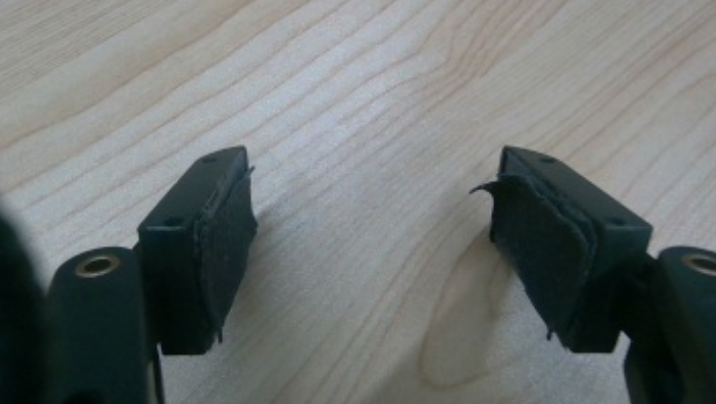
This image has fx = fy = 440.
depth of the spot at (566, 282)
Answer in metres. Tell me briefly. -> Somewhere near 0.075 m.
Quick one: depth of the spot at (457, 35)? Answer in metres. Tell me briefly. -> Its depth is about 0.137 m.
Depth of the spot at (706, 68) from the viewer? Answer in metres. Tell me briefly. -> Its depth is about 0.135 m.
